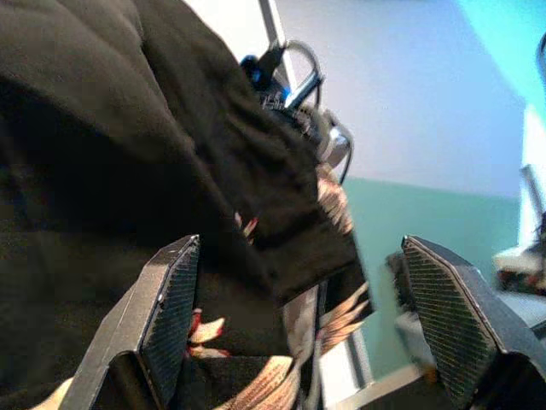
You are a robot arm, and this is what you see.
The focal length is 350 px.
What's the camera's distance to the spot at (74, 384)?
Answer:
about 63mm
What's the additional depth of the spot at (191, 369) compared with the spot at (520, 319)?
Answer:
about 26mm
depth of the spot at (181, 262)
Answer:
about 92mm
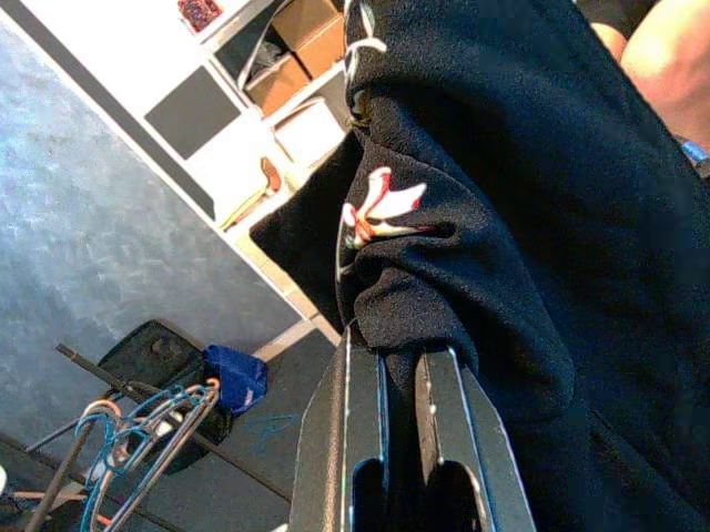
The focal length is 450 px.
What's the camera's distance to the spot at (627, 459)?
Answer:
about 113mm
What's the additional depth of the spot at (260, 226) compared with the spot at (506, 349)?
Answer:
about 49mm
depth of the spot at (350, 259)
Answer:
about 103mm
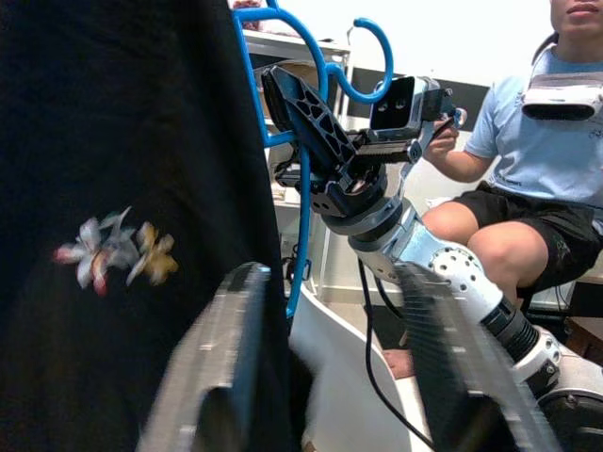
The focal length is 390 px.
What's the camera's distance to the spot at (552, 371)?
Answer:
about 309mm
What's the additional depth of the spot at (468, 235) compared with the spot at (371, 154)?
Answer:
about 710mm
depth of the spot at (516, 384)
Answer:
about 67mm
